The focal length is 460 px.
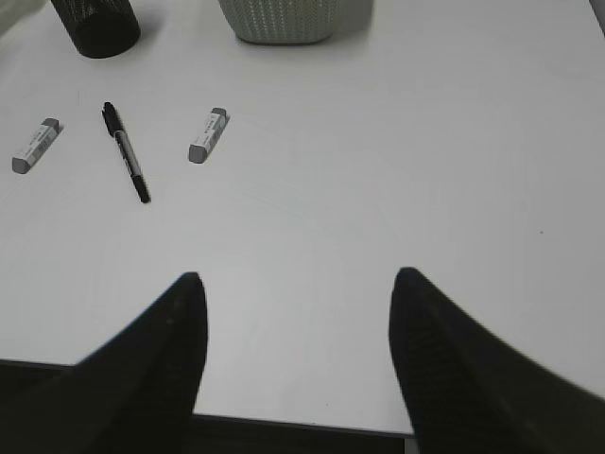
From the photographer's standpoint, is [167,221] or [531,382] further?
[167,221]

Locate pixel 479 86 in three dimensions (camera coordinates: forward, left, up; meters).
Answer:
(0.468, -0.175, 0.124)

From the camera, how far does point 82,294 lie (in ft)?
1.205

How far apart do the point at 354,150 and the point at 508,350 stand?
0.359 meters

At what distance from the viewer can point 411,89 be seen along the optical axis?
1.552 ft

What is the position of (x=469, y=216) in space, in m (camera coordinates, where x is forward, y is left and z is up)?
(0.384, -0.136, -0.005)

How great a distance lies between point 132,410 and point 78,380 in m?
0.010

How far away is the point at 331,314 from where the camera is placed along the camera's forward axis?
34.4cm

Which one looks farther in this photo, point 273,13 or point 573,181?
point 273,13

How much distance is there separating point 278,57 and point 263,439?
38.2cm

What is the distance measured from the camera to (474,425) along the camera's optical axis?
71mm

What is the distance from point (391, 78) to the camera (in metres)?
0.484

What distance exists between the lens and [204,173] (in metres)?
0.428

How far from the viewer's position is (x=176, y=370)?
95 millimetres

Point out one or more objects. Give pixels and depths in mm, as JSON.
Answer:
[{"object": "pen holder", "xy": [95, 24], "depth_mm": 511}, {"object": "basket", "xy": [278, 20], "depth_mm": 490}]

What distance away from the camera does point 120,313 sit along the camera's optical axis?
0.356m

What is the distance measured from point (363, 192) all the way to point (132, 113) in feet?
0.836

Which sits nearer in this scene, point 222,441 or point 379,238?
point 222,441
